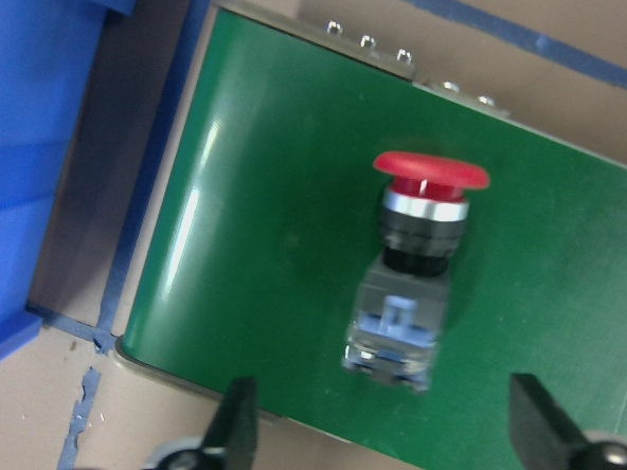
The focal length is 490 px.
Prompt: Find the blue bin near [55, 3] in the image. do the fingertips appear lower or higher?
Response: lower

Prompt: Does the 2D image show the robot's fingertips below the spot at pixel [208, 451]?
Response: no

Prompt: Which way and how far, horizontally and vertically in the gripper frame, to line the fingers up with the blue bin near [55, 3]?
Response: left: 131 millimetres; up: 141 millimetres

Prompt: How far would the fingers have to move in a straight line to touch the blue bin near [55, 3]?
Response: 200 millimetres

